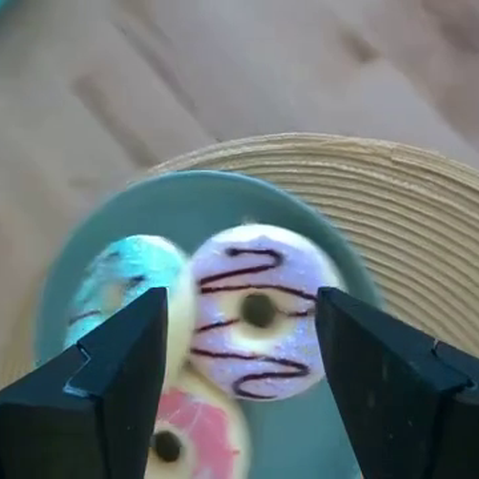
Printing this photo line by line beginning at the top, would the white-purple donut at (250, 319) start printing earlier than the pink donut at (178, 446)?
(1) yes
(2) no
Answer:
1
Which gripper side, right or left, should face the teal donut at (119, 288) for a sideways push, as the camera sees it?
(1) right
(2) left
Answer:
2
Which side of the teal donut at (119, 288) is the midpoint between the teal donut at (119, 288) and the white-purple donut at (250, 319), left or right?
(1) right
(2) left
Answer:
1
Drawing a vertical divider line midway between the white-purple donut at (250, 319) and the pink donut at (178, 446), which side of it is the pink donut at (178, 446) on, right or left?
(1) right
(2) left
Answer:
2
Which is nearer to bumping into the top border of the picture: the pink donut at (178, 446) or the white-purple donut at (250, 319)?
(1) the pink donut
(2) the white-purple donut
Answer:
2
